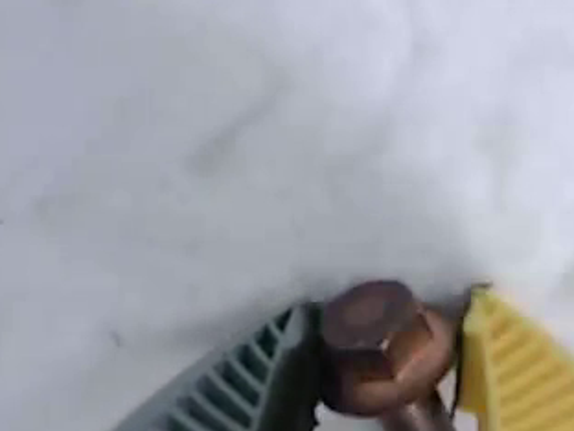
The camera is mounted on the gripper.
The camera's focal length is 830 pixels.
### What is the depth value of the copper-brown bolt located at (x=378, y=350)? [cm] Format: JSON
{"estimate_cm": 11.7}

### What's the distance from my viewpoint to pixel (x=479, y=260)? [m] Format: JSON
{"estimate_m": 0.131}

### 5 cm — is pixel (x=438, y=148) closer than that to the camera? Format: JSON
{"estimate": false}

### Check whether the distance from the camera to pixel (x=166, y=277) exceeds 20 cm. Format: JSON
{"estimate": false}

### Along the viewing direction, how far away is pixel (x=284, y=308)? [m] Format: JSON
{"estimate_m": 0.135}

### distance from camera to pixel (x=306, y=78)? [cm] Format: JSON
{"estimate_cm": 12.3}

